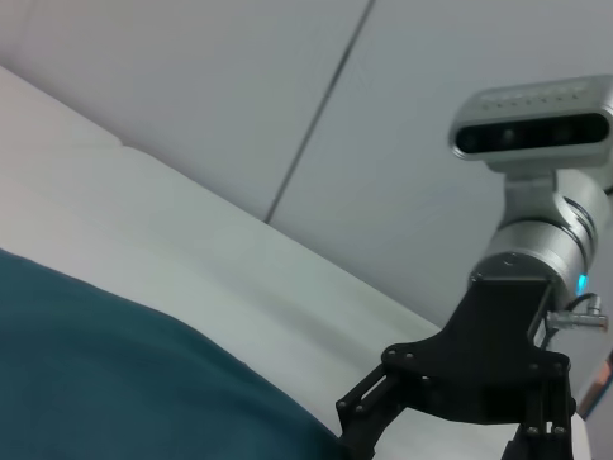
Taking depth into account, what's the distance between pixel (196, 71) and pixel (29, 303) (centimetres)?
Approximately 49.0 centimetres.
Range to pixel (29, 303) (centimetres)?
Its depth is about 45.4 centimetres.
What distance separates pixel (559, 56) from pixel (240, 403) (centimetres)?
Around 52.1 centimetres.
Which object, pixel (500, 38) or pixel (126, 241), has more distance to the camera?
Probably pixel (500, 38).
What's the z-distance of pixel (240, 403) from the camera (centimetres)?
45.6 centimetres.
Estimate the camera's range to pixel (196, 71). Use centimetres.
Close to 88.8 centimetres.
